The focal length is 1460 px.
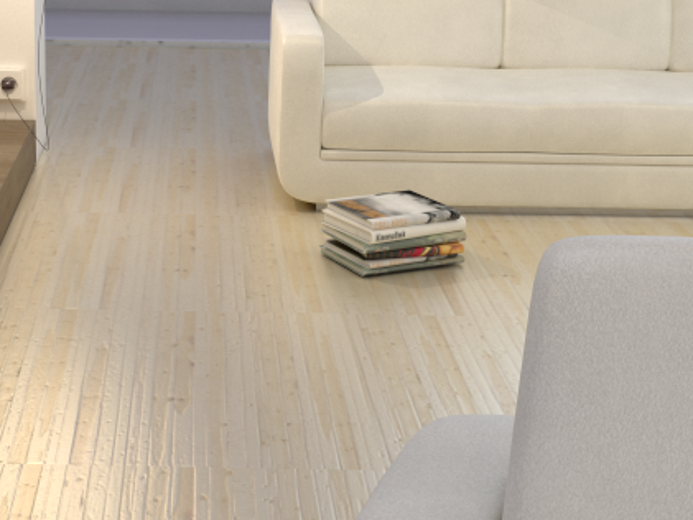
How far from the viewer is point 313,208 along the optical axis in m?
4.66

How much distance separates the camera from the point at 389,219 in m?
3.98

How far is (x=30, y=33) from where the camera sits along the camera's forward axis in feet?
16.1

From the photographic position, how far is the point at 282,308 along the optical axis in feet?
12.2

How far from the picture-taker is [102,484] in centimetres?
272

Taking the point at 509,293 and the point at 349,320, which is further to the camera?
the point at 509,293

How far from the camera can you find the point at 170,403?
3.11 metres

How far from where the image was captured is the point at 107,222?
4388 mm

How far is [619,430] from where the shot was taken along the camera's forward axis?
136 centimetres

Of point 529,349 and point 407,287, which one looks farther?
point 407,287

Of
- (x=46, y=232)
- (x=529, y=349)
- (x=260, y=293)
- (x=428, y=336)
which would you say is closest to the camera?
(x=529, y=349)

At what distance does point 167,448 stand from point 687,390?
5.57ft

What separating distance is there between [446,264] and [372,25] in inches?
47.3

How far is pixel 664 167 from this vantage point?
184 inches

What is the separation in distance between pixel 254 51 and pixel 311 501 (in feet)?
16.5

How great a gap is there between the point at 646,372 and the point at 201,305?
2443 millimetres

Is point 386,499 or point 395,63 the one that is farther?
point 395,63

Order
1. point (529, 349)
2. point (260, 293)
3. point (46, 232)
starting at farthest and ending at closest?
point (46, 232) → point (260, 293) → point (529, 349)

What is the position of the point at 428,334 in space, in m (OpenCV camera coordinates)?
(0.20, 0.18, 3.60)

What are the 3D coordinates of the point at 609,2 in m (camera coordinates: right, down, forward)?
(0.89, -0.88, 5.07)

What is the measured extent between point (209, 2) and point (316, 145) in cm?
428

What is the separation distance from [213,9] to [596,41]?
13.0ft

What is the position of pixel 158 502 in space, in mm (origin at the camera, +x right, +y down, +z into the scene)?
(-344, 446, 2670)
